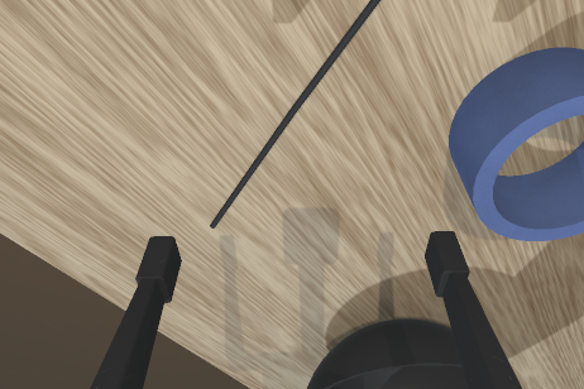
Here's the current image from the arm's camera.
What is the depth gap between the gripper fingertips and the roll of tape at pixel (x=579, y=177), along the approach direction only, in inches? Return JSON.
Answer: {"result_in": 3.5}
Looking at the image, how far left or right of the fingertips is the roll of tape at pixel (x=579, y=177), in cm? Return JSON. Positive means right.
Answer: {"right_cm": 16.5}
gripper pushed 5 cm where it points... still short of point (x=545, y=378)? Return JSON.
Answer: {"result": true}
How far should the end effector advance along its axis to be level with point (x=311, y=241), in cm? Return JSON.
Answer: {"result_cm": 10.8}
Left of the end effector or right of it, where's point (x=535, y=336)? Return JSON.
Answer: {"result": "right"}
